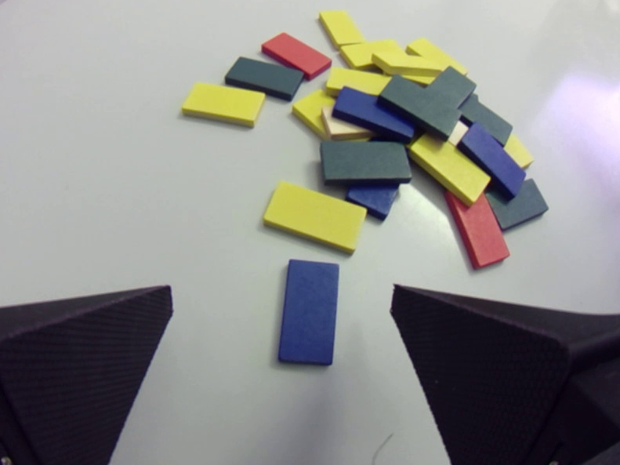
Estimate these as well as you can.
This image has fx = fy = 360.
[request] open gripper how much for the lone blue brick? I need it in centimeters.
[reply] about 2.1 centimeters
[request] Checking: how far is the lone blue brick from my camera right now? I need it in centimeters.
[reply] about 13.6 centimeters
